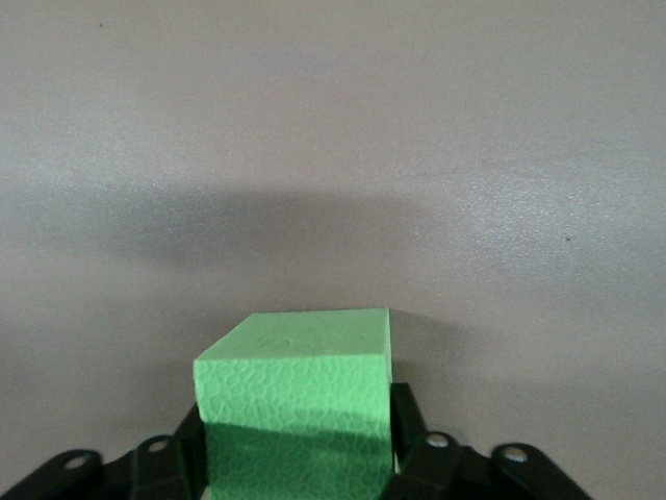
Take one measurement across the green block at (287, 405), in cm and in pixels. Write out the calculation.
Real size: about 5.7 cm
Edge pixels: (199, 406), (389, 404)
Size in pixels = sqrt((389 - 199)^2 + (406 - 404)^2) = 190 px
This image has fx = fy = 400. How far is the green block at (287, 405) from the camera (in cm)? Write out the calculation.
Depth = focal length * real size / size in pixels = 400 * 5.7 / 190 = 12.0 cm
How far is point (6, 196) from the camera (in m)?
0.188
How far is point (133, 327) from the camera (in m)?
0.186
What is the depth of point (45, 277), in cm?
18.9
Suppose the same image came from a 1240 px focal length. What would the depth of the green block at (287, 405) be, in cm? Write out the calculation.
Depth = focal length * real size / size in pixels = 1240 * 5.7 / 190 = 37.2 cm
